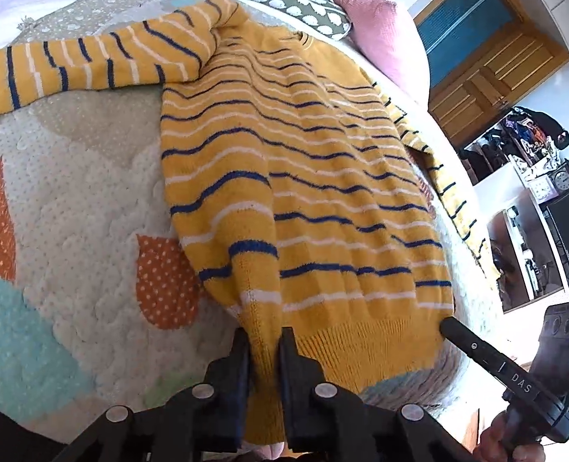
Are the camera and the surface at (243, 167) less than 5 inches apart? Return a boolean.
False
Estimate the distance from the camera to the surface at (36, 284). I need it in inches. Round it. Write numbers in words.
Four inches.
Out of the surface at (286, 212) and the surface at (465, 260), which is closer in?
The surface at (286, 212).
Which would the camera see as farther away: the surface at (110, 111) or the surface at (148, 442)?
The surface at (110, 111).
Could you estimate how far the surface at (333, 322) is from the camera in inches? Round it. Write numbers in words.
Six inches.
